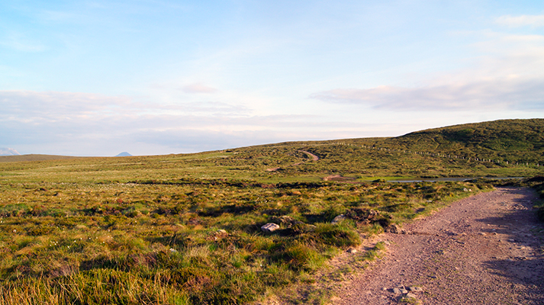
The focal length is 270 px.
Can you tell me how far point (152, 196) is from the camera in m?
28.3

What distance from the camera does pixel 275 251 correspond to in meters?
8.22

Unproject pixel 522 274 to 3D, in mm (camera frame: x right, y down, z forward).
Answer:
(5980, 2917, 6344)

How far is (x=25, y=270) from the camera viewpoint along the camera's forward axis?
7.29 metres

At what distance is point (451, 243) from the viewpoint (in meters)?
9.05

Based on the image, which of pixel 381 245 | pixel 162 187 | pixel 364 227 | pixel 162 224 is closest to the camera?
pixel 381 245

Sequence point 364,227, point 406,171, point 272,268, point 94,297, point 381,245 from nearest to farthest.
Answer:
1. point 94,297
2. point 272,268
3. point 381,245
4. point 364,227
5. point 406,171

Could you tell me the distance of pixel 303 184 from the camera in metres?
39.1

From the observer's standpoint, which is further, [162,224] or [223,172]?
[223,172]

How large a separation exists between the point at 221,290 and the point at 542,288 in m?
6.69

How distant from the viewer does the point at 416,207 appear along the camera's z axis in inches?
614

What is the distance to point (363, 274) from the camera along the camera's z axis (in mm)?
6768

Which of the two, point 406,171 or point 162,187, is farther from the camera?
point 406,171

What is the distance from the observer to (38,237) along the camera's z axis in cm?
1138

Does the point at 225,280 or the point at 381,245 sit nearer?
the point at 225,280

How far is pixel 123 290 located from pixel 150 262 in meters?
1.82

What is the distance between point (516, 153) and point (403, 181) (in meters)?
55.2

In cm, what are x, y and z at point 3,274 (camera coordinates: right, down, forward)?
(-713, 324, 716)

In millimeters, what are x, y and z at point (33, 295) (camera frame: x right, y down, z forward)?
(-4436, 2675, 5014)

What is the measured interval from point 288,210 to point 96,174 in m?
62.7

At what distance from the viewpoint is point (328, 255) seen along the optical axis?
779 centimetres

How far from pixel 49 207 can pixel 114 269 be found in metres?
18.5

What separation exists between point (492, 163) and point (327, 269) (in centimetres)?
7854
